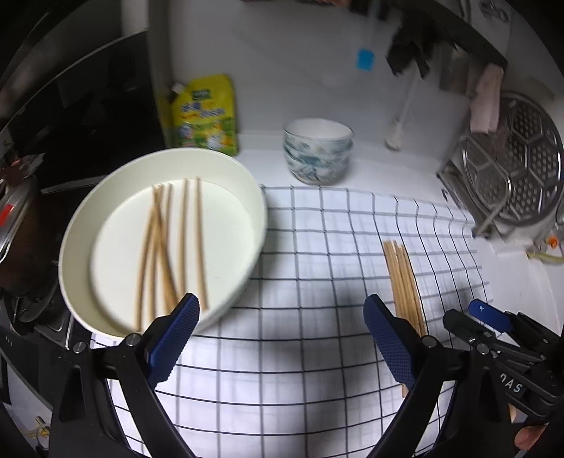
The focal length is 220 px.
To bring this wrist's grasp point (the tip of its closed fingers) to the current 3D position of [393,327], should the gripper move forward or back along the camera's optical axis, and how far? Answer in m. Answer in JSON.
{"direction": "back", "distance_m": 0.053}

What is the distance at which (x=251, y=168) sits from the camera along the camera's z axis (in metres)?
0.404

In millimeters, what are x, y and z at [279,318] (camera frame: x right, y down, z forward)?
(-3, 97, 241)

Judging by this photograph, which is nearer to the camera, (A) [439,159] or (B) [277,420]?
(B) [277,420]

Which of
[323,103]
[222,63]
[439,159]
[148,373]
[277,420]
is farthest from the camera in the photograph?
[439,159]

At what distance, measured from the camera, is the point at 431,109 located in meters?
0.339

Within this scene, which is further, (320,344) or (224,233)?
(224,233)

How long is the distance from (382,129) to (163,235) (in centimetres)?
47.4

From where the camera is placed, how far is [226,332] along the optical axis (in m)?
0.225

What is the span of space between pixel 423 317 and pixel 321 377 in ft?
0.561

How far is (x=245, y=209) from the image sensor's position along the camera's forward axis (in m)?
0.302

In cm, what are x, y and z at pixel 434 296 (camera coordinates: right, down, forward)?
(24.0, 9.4, 26.7)

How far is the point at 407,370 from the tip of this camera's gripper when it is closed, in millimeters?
87

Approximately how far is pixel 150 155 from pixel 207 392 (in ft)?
1.127

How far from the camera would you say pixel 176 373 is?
186mm

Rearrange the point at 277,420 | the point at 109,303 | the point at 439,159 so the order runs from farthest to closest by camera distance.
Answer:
1. the point at 439,159
2. the point at 109,303
3. the point at 277,420

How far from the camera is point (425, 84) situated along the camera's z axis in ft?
0.957

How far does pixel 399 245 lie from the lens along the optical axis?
1.047 feet

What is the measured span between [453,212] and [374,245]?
0.218 m

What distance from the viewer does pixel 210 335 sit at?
22.0cm

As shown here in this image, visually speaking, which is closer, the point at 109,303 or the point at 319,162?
the point at 109,303

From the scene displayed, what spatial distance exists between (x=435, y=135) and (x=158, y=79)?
0.605m

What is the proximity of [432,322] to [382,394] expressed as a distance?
13.0 centimetres

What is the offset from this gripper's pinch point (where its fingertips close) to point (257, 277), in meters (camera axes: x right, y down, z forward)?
(-0.031, 0.018, 0.139)

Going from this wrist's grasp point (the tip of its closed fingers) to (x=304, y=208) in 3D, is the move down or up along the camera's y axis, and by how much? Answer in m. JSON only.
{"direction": "up", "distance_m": 0.079}

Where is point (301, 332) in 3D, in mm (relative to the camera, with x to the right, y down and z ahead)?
(23, 112, 232)

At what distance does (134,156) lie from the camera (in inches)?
13.36
